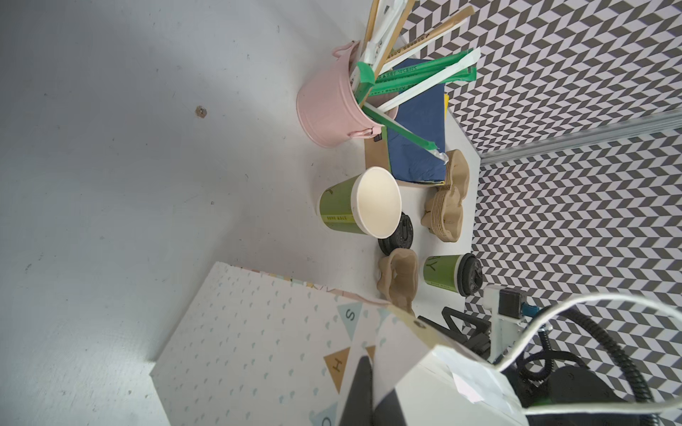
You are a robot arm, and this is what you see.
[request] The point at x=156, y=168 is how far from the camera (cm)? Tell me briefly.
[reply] The z-distance from the camera to the point at x=156, y=168 is 24.3 cm.
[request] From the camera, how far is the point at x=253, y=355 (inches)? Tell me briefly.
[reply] The estimated depth of the point at x=253, y=355 from the camera is 5.8 in.
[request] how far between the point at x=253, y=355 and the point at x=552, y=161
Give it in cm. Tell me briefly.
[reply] Measured in 3D, the distance from the point at x=253, y=355 to the point at x=552, y=161 is 94.8 cm.
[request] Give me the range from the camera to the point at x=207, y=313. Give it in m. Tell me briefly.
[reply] The camera sees the point at x=207, y=313 at a depth of 0.219 m.
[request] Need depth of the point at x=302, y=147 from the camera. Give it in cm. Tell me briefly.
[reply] From the lens, the point at x=302, y=147 is about 36.6 cm away.
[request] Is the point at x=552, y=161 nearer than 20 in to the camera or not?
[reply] nope
